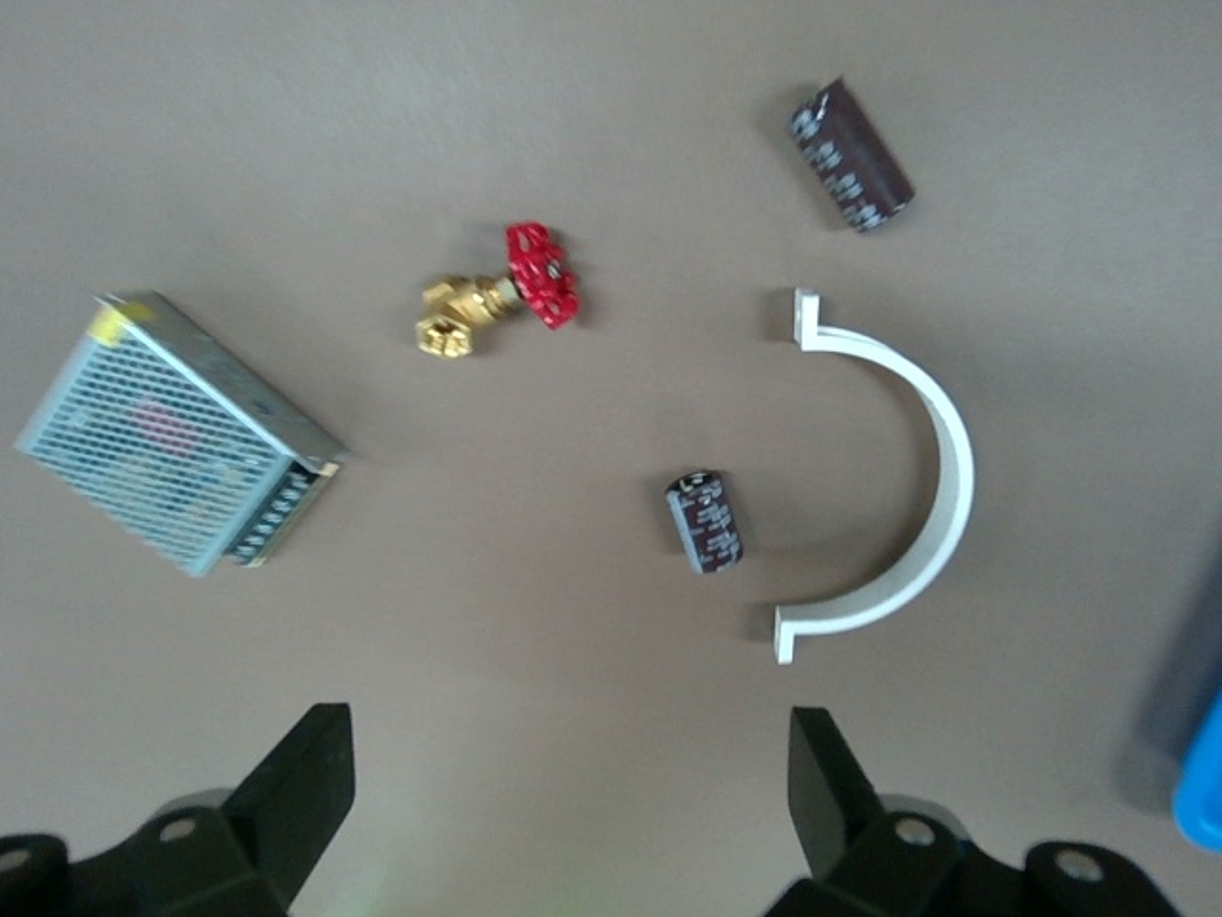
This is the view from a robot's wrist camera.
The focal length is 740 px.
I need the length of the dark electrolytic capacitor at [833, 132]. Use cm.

6.0

